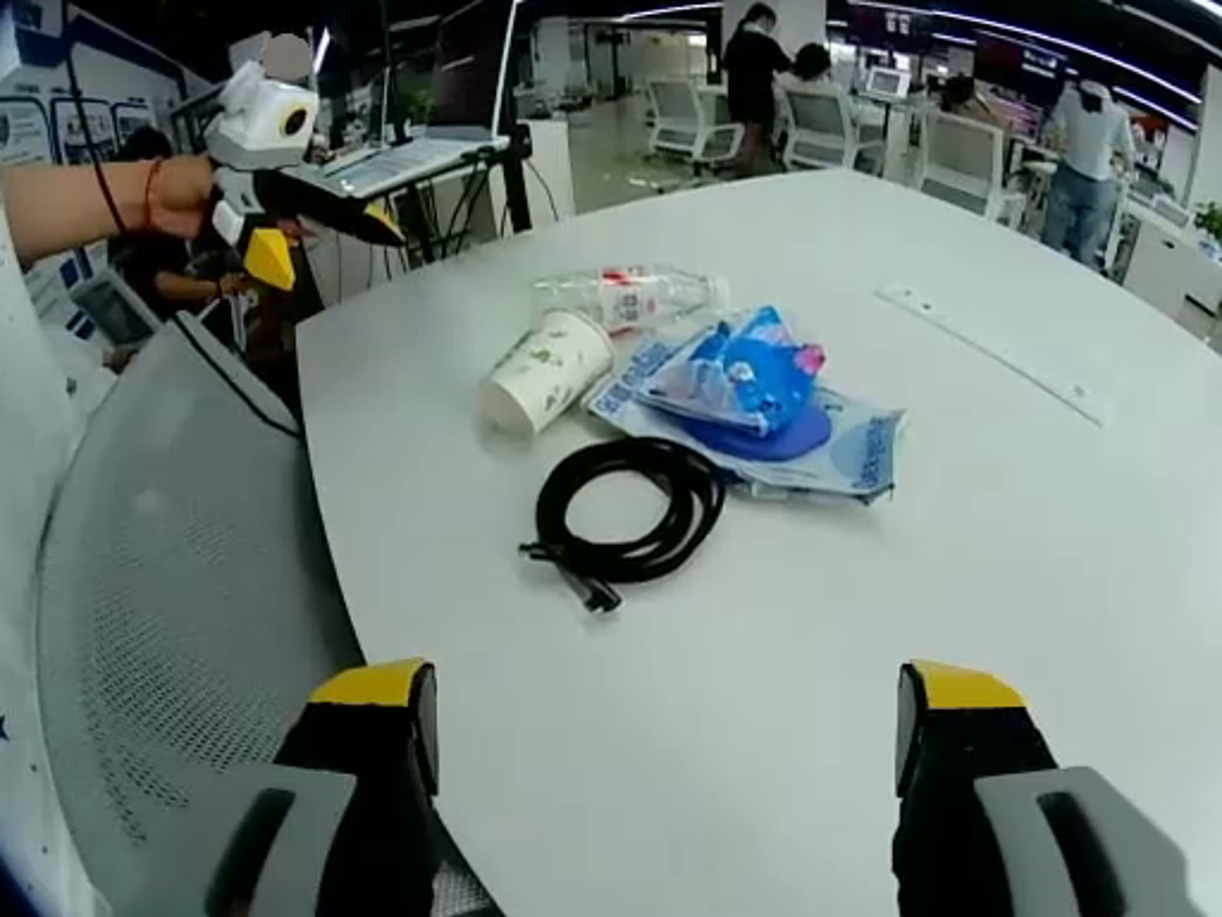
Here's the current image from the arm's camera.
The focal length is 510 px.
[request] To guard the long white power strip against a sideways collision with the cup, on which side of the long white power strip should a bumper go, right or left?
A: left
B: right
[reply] A
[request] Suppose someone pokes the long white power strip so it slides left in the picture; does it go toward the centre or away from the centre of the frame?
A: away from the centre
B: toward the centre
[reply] B
